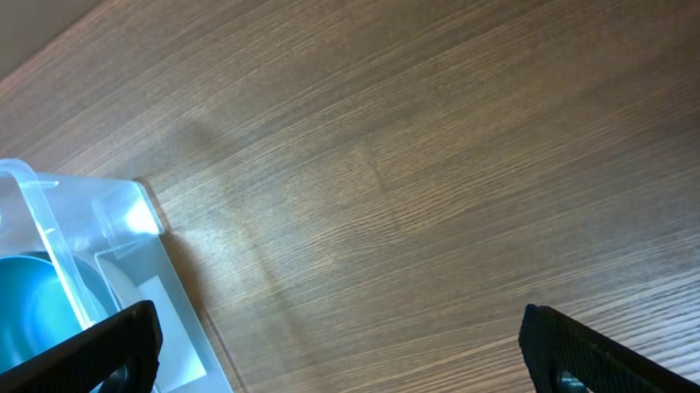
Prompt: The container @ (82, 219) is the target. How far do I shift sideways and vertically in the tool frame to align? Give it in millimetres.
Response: left: 238 millimetres, down: 97 millimetres

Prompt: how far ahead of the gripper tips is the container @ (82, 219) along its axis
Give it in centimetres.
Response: 21.4 centimetres

